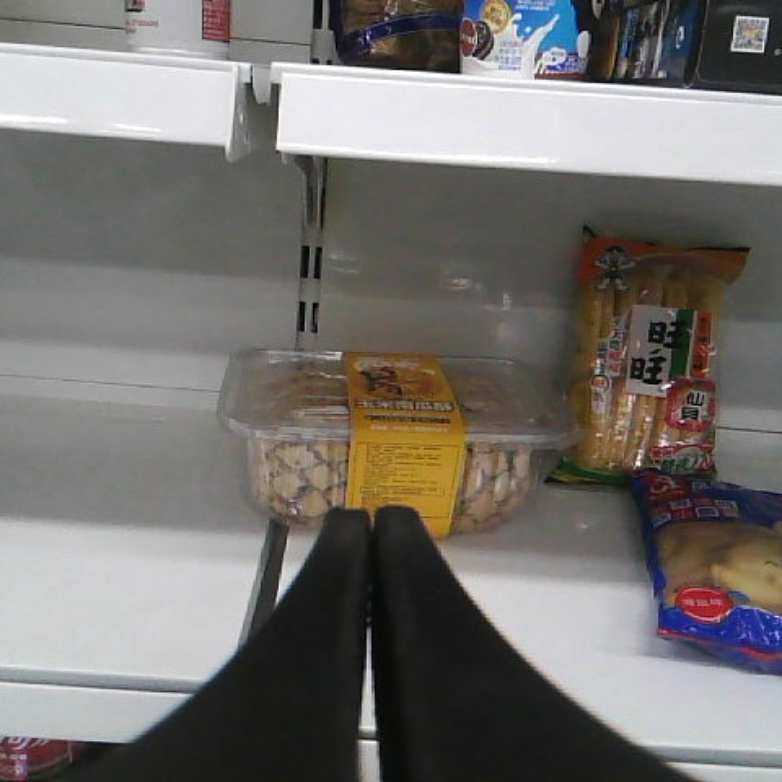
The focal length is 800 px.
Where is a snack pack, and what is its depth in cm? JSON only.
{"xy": [644, 406], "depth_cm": 63.1}
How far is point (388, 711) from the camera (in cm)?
8.2
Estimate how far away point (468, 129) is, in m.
0.284
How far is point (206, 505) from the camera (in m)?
0.579
